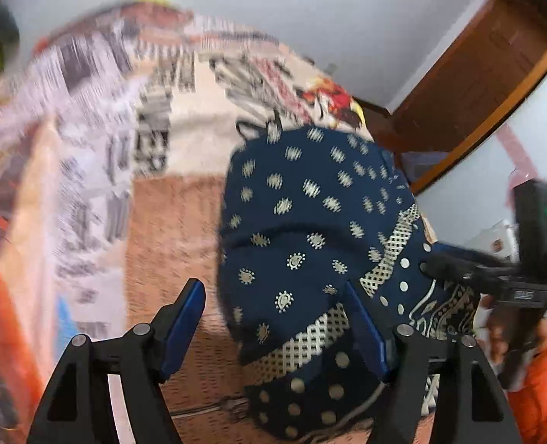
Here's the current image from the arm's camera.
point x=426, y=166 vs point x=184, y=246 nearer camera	Point x=184, y=246
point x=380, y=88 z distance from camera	1.73 m
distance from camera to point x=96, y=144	0.21 m
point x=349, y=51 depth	1.32 m
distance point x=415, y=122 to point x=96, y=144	2.21 m
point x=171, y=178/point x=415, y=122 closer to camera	Point x=171, y=178
